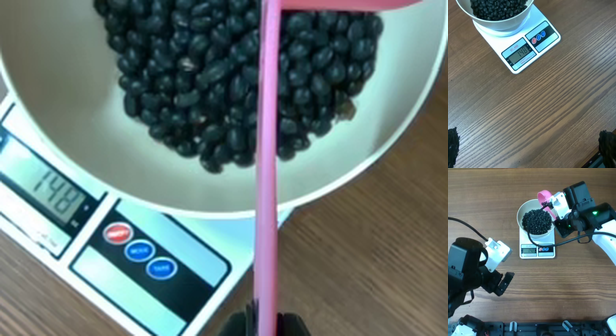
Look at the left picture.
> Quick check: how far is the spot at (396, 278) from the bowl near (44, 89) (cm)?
Best guess: 19.9 cm.
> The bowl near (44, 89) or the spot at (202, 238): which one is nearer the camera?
the bowl near (44, 89)
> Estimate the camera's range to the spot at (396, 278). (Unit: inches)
The camera is 10.8 in from the spot at (396, 278).
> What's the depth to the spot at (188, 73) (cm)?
About 22.8 cm from the camera.
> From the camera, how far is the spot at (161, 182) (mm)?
The camera is 209 mm from the spot at (161, 182).
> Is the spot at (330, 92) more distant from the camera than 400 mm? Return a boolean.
false
